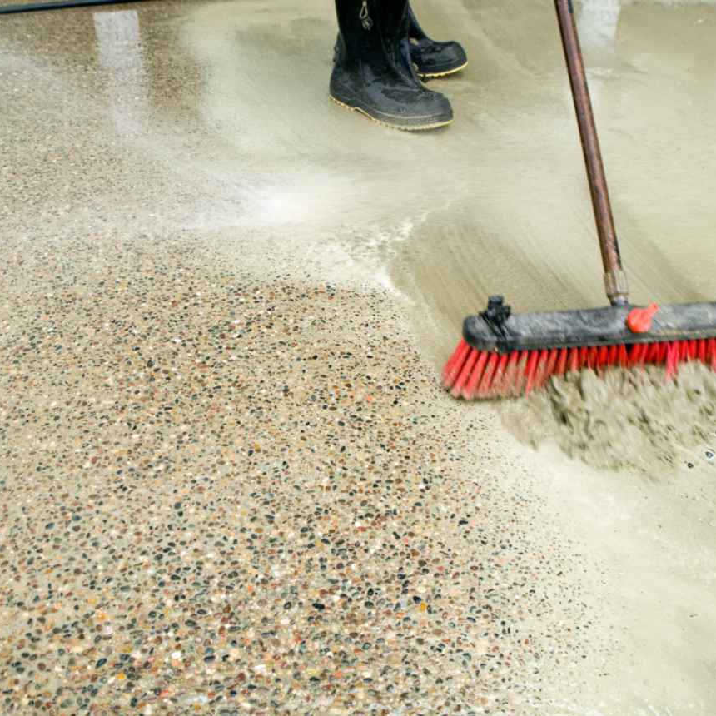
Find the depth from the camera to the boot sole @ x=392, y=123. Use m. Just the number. 2.67
